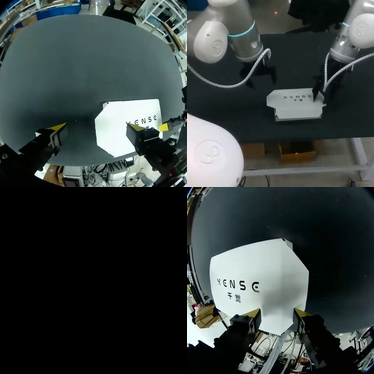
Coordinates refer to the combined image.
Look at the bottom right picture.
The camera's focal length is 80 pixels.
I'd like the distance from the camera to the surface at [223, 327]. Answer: ~2.601m.
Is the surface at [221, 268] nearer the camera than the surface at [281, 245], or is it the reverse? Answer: The surface at [281, 245].
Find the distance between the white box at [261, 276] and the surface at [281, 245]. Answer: ~0.049m.
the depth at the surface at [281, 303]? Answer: ~0.113m.
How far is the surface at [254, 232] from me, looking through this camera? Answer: ~0.133m.
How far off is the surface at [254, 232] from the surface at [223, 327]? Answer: ~4.203m.
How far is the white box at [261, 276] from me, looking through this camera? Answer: ~0.111m.
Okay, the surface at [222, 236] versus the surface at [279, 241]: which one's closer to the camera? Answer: The surface at [279, 241].
